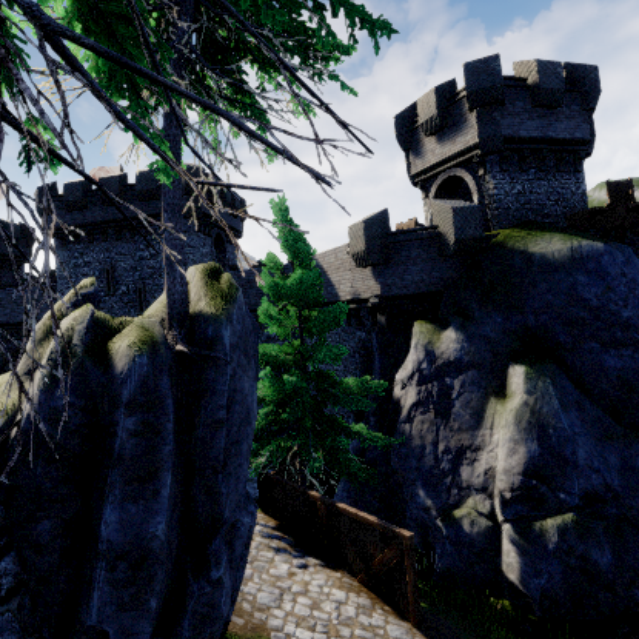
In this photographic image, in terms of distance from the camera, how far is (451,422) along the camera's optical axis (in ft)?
54.9

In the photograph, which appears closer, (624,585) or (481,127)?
(624,585)

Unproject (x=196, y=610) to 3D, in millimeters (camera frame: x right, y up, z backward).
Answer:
(-1383, -3161, -5573)

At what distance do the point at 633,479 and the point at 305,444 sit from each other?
889 centimetres

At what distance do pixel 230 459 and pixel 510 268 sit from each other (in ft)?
50.2

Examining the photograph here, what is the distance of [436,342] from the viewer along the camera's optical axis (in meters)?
18.0

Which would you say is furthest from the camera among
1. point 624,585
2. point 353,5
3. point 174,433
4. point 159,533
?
point 624,585

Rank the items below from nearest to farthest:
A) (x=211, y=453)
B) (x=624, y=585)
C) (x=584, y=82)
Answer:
(x=211, y=453)
(x=624, y=585)
(x=584, y=82)

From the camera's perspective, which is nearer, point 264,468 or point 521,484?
point 521,484

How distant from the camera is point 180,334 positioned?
19.2 ft

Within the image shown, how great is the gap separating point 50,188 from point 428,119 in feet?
79.1

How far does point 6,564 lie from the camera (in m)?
4.26

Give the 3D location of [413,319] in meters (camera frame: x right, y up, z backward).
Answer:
(3.66, 0.10, -20.31)

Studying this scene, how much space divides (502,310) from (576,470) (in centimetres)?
561

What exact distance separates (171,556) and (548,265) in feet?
54.5

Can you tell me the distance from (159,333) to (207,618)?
3208 mm

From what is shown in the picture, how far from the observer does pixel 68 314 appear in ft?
20.8

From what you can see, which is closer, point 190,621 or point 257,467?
point 190,621

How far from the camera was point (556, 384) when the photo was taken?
1547 cm

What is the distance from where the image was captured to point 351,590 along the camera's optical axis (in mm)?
12249

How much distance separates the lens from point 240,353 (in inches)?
234

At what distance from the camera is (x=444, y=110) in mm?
21595

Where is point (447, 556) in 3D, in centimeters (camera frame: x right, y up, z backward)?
(360, -680, -1537)
